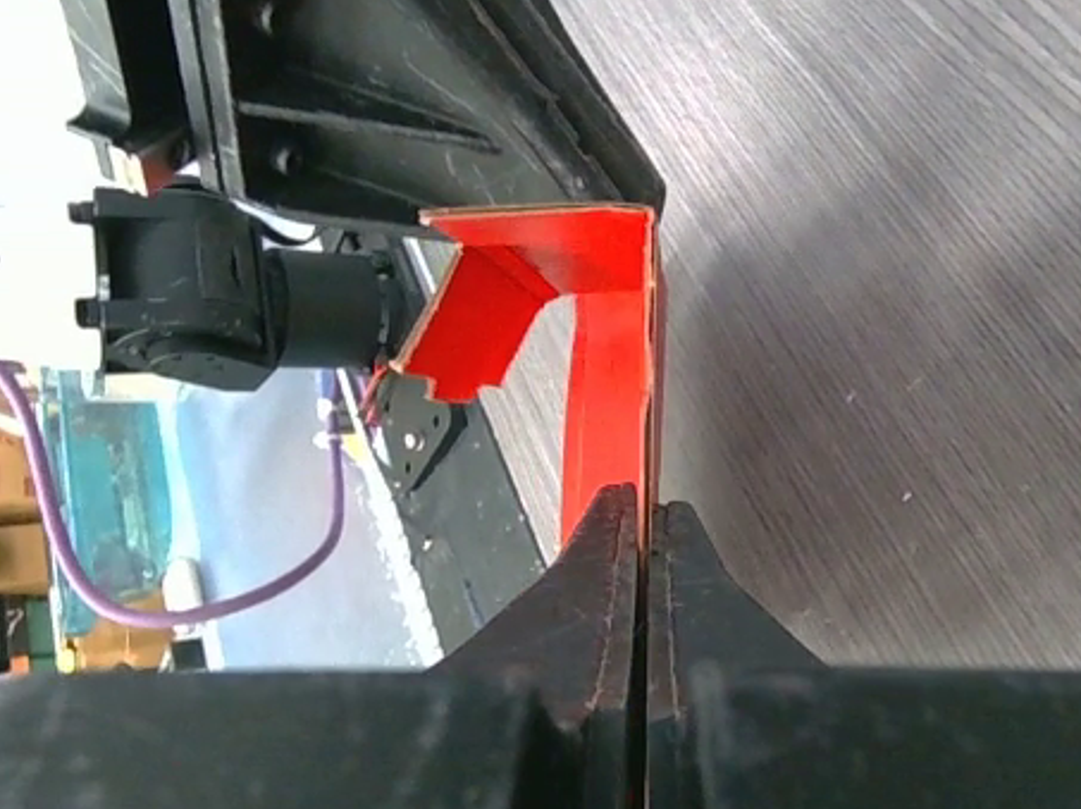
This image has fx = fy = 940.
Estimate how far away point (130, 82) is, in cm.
16.1
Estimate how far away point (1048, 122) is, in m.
0.233
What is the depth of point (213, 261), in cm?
42.1
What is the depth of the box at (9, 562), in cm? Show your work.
Physical size ≈ 25.7 cm
Opposite edges: (9, 526), (9, 593)
Size in pixels = 593 − 526 = 67 px
Distance from the camera = focal length × physical size ÷ size in pixels = 940 × 25.7 ÷ 67 = 360.6 cm
